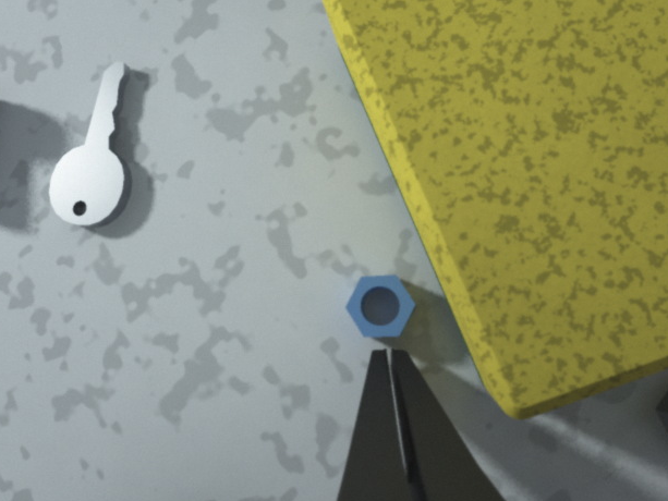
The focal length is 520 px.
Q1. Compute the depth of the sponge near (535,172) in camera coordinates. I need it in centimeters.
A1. 8 centimeters.

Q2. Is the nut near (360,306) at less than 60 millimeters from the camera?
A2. Nope.

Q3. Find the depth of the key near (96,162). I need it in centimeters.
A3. 13 centimeters.

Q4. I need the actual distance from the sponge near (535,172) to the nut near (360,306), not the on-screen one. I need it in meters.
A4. 0.05 meters.

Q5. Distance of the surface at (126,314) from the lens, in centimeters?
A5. 13 centimeters.

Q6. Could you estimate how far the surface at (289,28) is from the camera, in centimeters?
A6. 13 centimeters.

